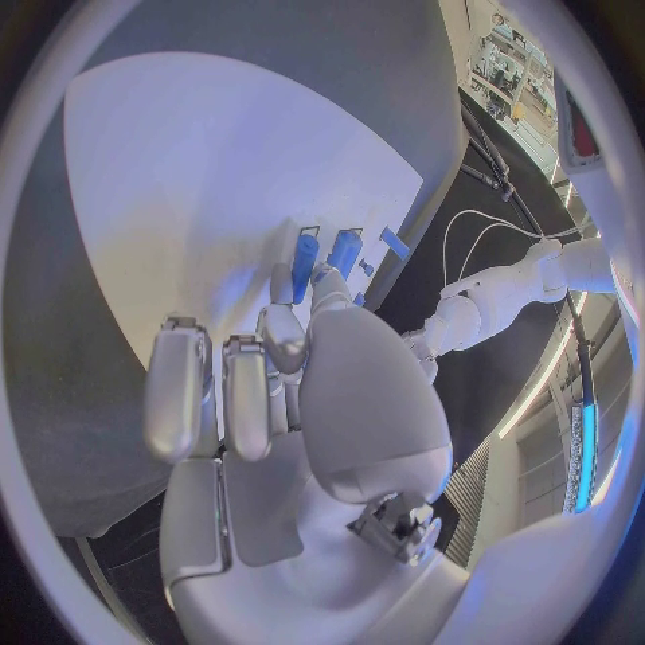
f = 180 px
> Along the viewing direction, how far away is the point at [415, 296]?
0.711 m
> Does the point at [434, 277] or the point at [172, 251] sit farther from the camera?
The point at [434, 277]
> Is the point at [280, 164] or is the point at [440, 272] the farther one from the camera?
The point at [440, 272]
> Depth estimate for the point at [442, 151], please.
0.234 m
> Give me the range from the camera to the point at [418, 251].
0.644 m
